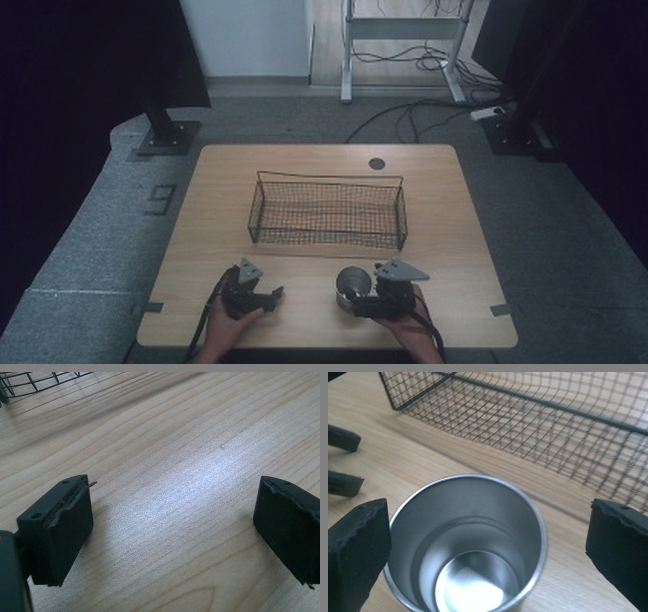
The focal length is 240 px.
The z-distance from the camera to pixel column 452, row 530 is 167 millimetres.
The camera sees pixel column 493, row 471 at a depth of 254 millimetres.
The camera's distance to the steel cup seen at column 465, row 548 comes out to 179 millimetres.
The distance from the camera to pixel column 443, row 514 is 157 millimetres.
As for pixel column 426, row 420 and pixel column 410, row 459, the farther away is pixel column 426, row 420.
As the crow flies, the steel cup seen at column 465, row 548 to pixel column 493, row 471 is 101 millimetres.
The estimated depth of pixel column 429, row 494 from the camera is 144 millimetres.
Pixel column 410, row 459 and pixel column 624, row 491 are 224 millimetres apart.
